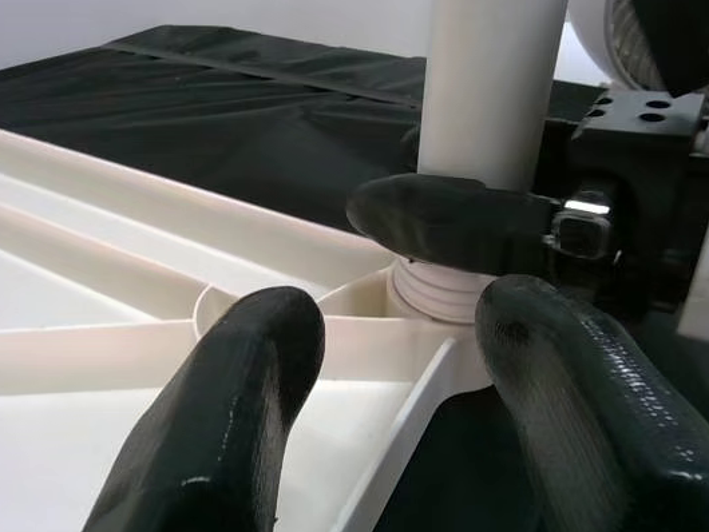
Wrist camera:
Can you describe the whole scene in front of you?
Two dark, glossy gripper fingers reach in from the bottom towards a white ribbed plastic piece with a white cylindrical post standing at its corner. Another dark gripper finger, attached to a black mechanism on the right, is up against the post. Black sheeting covers the surface behind, with a pale wall beyond it.
distance camera point (129, 332)
In inches, please.
~6.7 inches.
Which one is farther, camera-wise: the leg at (494, 56) or point (589, 417)?
The leg at (494, 56).
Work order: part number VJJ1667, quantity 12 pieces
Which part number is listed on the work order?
The part number is VJJ1667.
Next, the distance between point (450, 14) and the leg at (494, 56). In inches, please.
~0.6 inches.
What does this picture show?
It shows dark gripper fingers around a white cylindrical post that stands upright at the corner of a white ribbed plastic piece, with black sheeting behind.
